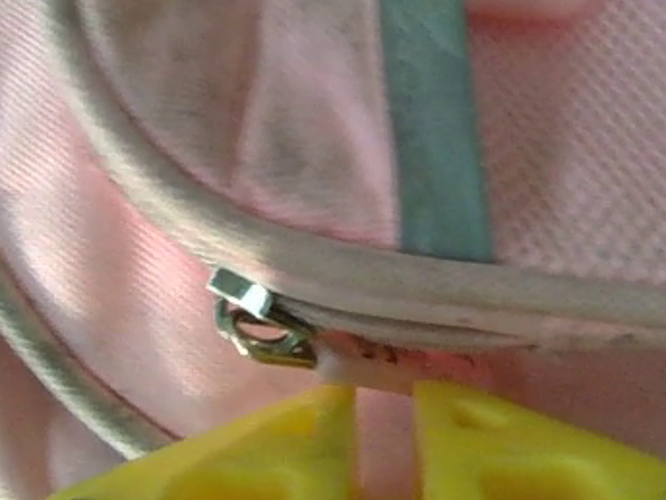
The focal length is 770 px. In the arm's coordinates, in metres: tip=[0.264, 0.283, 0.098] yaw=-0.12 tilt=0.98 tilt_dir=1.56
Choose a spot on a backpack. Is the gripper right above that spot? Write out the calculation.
Backpack: pixel (434, 20)
Where the gripper would land: (383, 425)
Offset right in the image: about 0.012 m
Offset up in the image: about 0.037 m
Image right, in the arm's axes = (cos(yaw), sin(yaw)) = (cos(-0.12), sin(-0.12)) = (0.993, -0.120)
Image up, in the arm's axes = (-sin(yaw), cos(yaw)) = (0.120, 0.993)
Move = offset right * image right + offset up * image up = 0.012 * (0.993, -0.120) + 0.037 * (0.120, 0.993) = (0.016, 0.035) m
New position = tip + move = (0.264, 0.283) + (0.016, 0.035) = (0.280, 0.318) m
Length of the move = sqrt(0.016^2 + 0.035^2) = 0.038 m
Lined up (within 0.02 m)? 0.038 >= 0.02, so no
